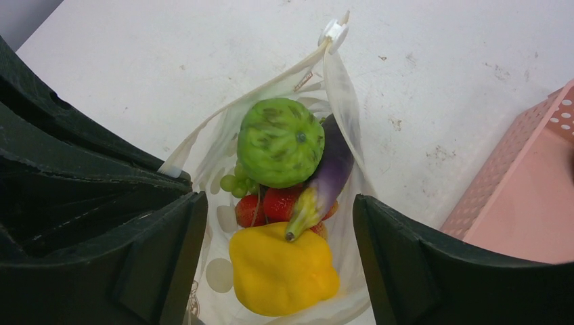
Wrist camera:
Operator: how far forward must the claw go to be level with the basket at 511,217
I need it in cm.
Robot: The basket at 511,217 is 9.6 cm ahead.
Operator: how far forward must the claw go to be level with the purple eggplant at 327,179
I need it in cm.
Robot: The purple eggplant at 327,179 is 6.4 cm ahead.
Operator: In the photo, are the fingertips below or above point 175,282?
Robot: In the photo, the fingertips are above point 175,282.
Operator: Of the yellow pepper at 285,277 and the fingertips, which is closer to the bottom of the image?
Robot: The yellow pepper at 285,277 is nearer the bottom of the image than the fingertips.
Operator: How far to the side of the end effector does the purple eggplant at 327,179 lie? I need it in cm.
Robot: Best guess: 3.9 cm to the right.
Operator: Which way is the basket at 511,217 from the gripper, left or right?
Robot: Should be right.
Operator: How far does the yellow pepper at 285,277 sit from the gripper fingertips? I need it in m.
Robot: 0.080 m.
